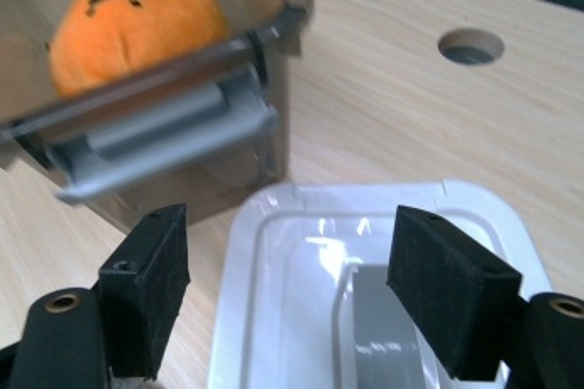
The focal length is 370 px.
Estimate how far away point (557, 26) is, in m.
0.297
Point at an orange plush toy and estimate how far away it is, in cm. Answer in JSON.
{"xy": [117, 36], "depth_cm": 20.1}
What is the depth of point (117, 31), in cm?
20.2
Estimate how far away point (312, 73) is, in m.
0.314
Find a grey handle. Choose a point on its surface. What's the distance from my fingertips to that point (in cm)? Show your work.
Where the fingertips would meet: at (282, 231), depth ≈ 11.2 cm
Grey handle: at (222, 114), depth ≈ 15.3 cm
Forward = object depth - fingertip depth = 15.3 - 11.2 = 4.1 cm
Right of the fingertips ≈ -2.2 cm
Down from the fingertips ≈ -4.6 cm
Straight-line distance = √(forward² + right² + down²) = √(4.1² + (-2.2)² + (-4.6)²) = 6.5 cm
